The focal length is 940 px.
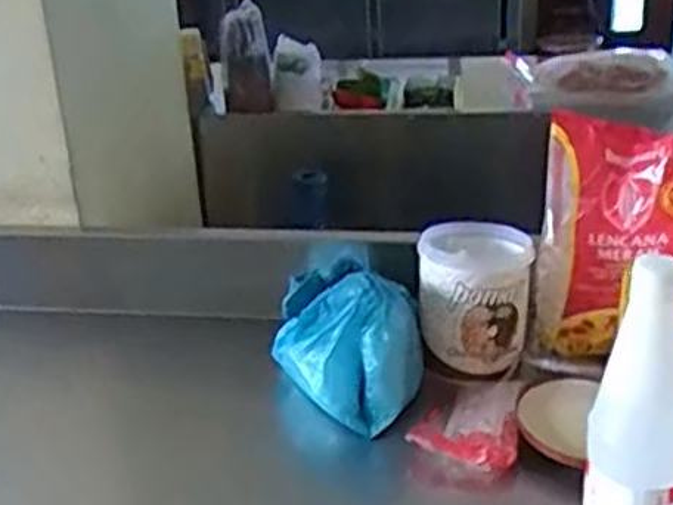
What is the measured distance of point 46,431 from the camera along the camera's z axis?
36.99 inches

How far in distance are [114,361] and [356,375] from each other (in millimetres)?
291

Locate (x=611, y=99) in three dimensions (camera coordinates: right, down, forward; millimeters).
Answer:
(424, -235, 1435)

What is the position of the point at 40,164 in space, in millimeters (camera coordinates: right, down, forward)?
(-330, -98, 1050)

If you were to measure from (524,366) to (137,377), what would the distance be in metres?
0.399

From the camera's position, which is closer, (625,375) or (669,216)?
(625,375)

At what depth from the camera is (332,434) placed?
886mm

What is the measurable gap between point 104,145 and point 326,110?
44.8cm

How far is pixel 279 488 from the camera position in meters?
0.882

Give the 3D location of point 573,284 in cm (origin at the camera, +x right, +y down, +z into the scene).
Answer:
(23.9, 3.2, 94.2)

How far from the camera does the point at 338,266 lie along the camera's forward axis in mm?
910

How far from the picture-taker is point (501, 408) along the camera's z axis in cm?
85.3

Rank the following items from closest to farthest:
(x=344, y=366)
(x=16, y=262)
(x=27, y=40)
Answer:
(x=344, y=366) → (x=27, y=40) → (x=16, y=262)

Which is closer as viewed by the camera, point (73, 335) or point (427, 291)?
point (427, 291)

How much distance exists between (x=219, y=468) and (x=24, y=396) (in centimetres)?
22.8

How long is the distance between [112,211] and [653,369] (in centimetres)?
75.8

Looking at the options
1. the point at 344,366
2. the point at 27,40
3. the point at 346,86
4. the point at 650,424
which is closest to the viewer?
the point at 650,424

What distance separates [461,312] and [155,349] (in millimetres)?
338

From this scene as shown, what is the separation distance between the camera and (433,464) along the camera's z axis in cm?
84.3

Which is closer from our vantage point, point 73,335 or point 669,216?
point 669,216

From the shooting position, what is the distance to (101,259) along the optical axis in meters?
1.316

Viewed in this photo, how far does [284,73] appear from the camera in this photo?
141.8cm

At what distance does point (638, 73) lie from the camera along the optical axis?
1.427 m
